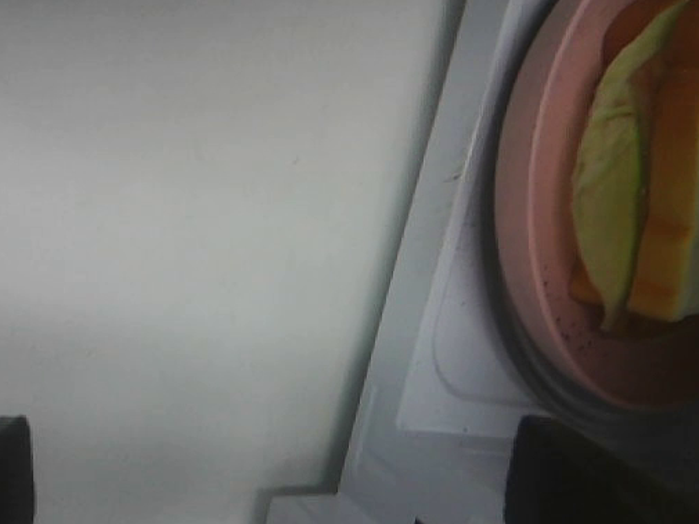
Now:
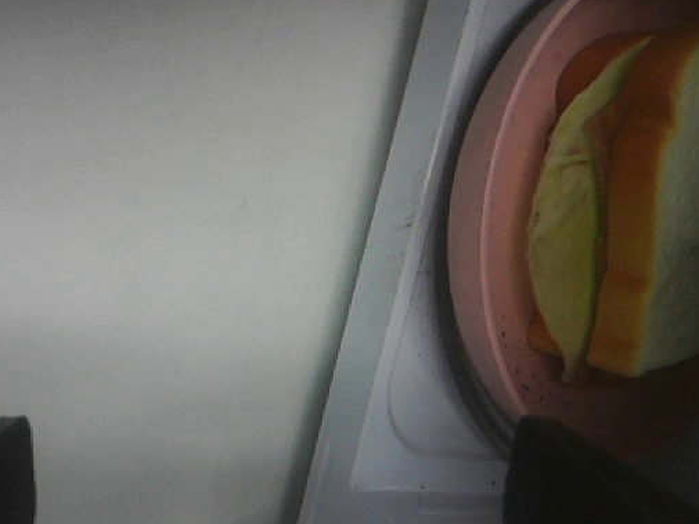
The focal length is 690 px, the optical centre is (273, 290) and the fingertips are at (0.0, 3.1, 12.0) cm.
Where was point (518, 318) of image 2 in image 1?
[560, 269]
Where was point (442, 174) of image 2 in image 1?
[490, 128]
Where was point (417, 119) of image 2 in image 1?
[465, 74]
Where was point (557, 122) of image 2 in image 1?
[602, 75]
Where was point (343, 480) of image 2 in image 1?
[390, 420]
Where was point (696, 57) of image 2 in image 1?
out of view
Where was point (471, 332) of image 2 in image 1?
[516, 277]
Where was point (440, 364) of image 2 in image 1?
[484, 313]
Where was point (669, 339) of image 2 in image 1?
out of view
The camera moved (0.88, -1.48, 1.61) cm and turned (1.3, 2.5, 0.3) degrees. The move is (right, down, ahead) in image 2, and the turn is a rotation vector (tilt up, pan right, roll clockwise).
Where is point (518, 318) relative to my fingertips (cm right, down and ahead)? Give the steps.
In image 1: (560, 269)
Lens distortion: small
With the camera's turn undone = (560, 269) rotated by (-1.3, -2.5, -0.3) degrees = (525, 283)
Parallax in y = 283 - 318 = -35 px
Pixels from centre = 283 - 290 = -7 px
Depth = (focal length * move down - pixels from centre * move ahead) / parallax = (690 * (-1.48) - (-7) * 1.61) / (-35) = (-1021.2 - (-11.27)) / (-35) = -1009.93 / (-35) = 28.9 cm
Right of the camera = (x - centre x) * depth / focal length = (518 - 273) * 28.9 / 690 = 10.3 cm
Down from the camera = (y - centre y) * depth / focal length = (318 - 290) * 28.9 / 690 = 1.2 cm
From the fingertips = (right, down, depth) - fingertips = (10.3, 1.2, 28.9) - (0.0, 3.1, 12.0) = (10.3, -1.9, 16.9) cm
If I closed now, would that point be between the fingertips? no
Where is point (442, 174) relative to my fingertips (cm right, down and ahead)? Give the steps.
In image 1: (490, 128)
Lens distortion: small
With the camera's turn undone = (490, 128) rotated by (-1.3, -2.5, -0.3) degrees = (456, 145)
Parallax in y = 145 - 174 = -29 px
Pixels from centre = 145 - 290 = -145 px
Depth = (focal length * move down - pixels from centre * move ahead) / parallax = (690 * (-1.48) - (-145) * 1.61) / (-29) = (-1021.2 - (-233.45)) / (-29) = -787.75 / (-29) = 27.2 cm
Right of the camera = (x - centre x) * depth / focal length = (442 - 273) * 27.2 / 690 = 6.7 cm
Down from the camera = (y - centre y) * depth / focal length = (174 - 290) * 27.2 / 690 = -4.6 cm
From the fingertips = (right, down, depth) - fingertips = (6.7, -4.6, 27.2) - (0.0, 3.1, 12.0) = (6.7, -7.7, 15.2) cm
If I closed now, would that point be between the fingertips? no
